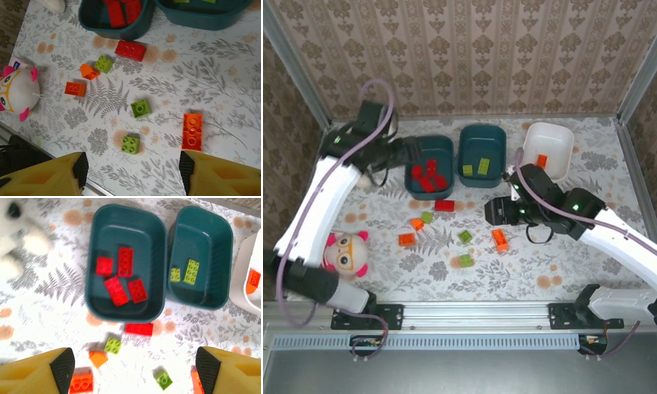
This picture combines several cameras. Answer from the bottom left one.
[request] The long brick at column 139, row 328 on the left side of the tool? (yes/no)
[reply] No
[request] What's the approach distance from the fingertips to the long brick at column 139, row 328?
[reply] 22.5 centimetres or so.
